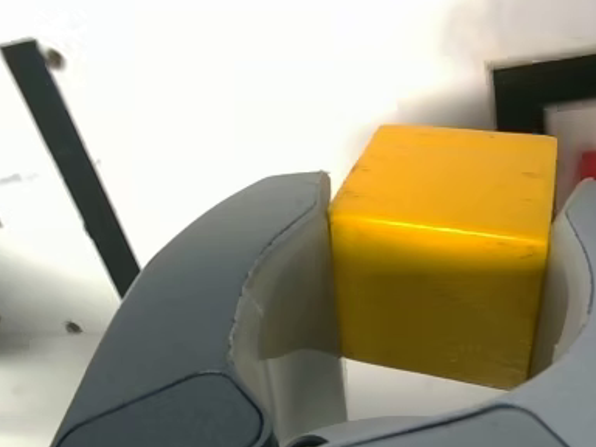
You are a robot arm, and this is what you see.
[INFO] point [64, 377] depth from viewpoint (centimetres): 35.7
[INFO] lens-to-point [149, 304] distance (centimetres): 8.9
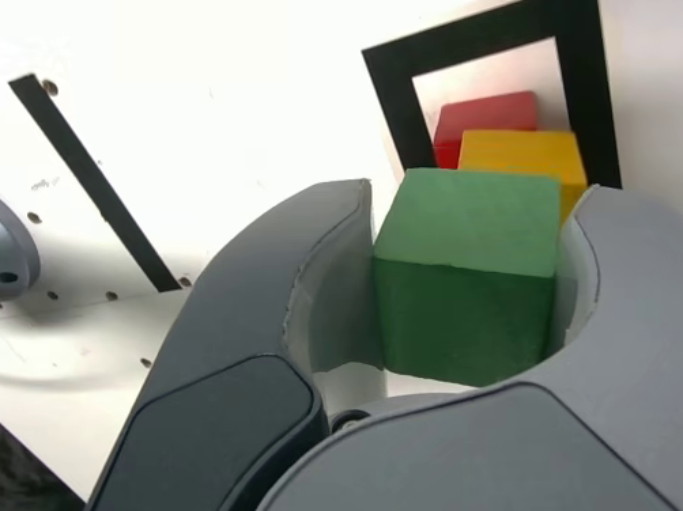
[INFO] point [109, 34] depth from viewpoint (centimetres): 25.7
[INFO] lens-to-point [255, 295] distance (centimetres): 8.6
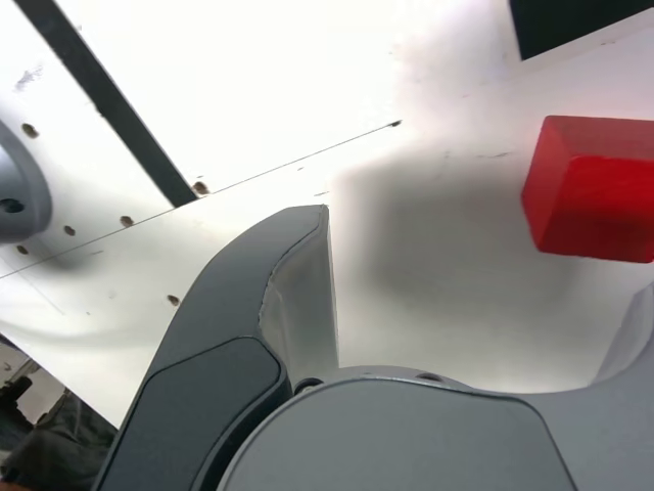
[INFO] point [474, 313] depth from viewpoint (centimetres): 22.8
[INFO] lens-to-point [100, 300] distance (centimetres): 30.7
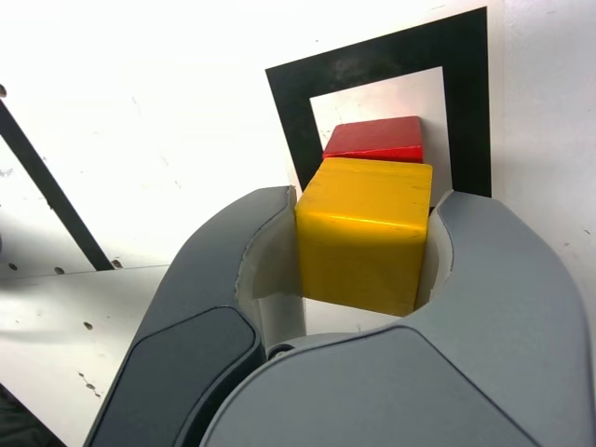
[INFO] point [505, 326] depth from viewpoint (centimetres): 6.1
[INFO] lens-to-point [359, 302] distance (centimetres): 11.9
